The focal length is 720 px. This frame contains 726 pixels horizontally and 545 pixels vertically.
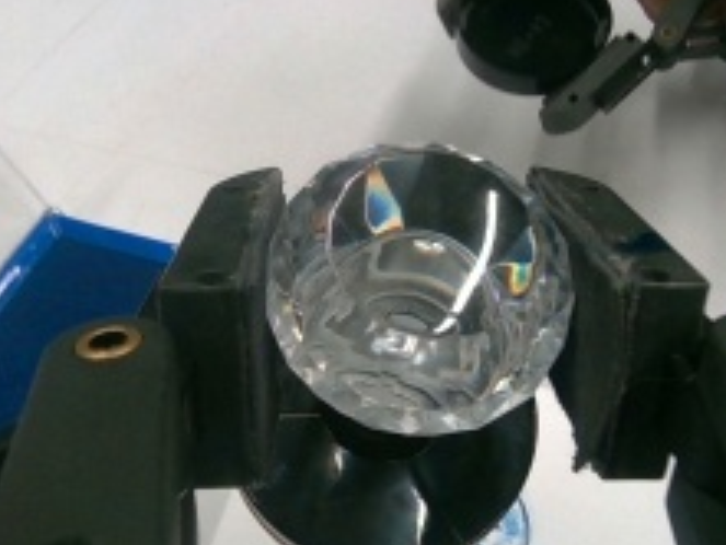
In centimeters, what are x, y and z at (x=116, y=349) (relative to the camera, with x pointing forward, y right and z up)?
(7.7, -2.6, -0.8)

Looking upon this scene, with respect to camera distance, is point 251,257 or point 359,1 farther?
point 359,1

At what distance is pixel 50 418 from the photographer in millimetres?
66

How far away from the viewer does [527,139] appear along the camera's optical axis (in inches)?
13.20

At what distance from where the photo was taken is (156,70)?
1.200 feet

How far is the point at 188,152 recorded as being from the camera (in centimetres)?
32.6

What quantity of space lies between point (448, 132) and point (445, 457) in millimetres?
249

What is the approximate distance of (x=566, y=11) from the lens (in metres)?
0.25

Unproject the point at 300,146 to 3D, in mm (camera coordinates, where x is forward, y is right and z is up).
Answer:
(330, -28, 58)

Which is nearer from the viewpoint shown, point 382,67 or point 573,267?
point 573,267

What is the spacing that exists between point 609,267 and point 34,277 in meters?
0.23

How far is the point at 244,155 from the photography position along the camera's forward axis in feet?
1.07

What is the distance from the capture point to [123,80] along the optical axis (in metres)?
0.36

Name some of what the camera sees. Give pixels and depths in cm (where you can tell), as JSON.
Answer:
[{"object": "cap", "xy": [527, 21], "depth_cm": 25.1}, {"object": "stamp", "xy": [418, 277]}]

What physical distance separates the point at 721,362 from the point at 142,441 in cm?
5.8

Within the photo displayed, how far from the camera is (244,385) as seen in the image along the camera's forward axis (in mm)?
82

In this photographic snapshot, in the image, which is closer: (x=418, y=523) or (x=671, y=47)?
(x=418, y=523)

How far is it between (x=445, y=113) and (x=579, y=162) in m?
0.07
